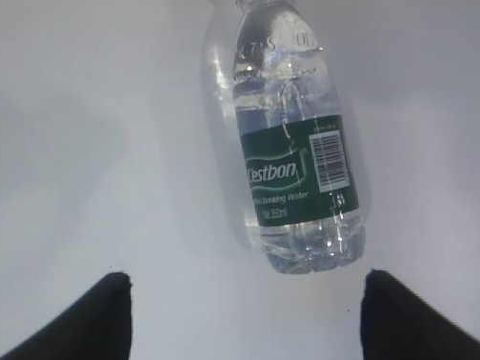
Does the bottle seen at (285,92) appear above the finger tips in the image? Yes.
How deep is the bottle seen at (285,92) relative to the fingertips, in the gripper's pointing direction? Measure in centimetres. About 16.2 centimetres, forward only.
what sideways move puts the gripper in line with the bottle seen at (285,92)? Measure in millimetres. It's 24 millimetres to the right.
